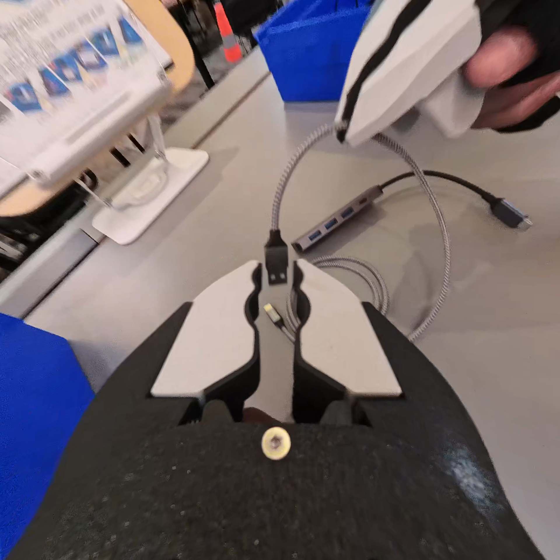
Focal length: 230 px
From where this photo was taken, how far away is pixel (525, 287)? 17.0 centimeters
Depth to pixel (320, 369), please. 6.8 centimeters
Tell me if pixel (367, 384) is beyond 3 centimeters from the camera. yes
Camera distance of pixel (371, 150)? 29.7 centimeters
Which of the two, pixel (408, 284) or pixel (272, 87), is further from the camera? pixel (272, 87)
